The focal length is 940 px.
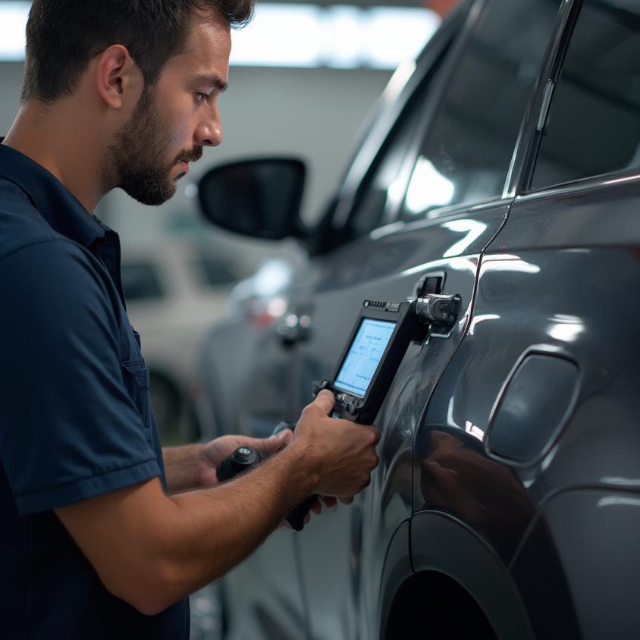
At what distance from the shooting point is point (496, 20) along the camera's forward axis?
1666 mm

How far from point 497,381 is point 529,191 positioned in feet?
1.09

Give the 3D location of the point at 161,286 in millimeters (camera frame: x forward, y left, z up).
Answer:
(7652, 1301, 277)

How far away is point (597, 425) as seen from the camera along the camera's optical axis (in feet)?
2.76

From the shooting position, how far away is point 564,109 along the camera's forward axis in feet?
4.10

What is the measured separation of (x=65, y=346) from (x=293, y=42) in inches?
532

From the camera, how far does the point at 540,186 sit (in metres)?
1.22

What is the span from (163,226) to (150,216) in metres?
0.34

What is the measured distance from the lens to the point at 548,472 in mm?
883

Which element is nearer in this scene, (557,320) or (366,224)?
(557,320)

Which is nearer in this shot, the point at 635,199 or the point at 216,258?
the point at 635,199

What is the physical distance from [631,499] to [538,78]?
715 mm

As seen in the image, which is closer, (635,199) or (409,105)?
(635,199)

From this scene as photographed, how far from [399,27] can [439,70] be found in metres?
12.7

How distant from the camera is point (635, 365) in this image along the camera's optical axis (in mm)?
825

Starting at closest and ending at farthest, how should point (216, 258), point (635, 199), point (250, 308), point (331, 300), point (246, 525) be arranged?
point (635, 199), point (246, 525), point (331, 300), point (250, 308), point (216, 258)

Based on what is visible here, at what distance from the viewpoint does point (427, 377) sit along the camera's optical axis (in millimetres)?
1191

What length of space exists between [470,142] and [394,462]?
2.04 feet

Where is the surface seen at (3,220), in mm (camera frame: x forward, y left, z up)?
(1119, 380, 120)

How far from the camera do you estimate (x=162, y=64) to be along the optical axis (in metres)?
1.29

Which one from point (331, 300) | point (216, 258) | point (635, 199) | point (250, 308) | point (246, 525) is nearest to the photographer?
point (635, 199)

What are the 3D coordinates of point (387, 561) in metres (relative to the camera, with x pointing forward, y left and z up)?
(1.28, -0.09, -0.33)

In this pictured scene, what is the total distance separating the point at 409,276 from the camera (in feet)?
4.66
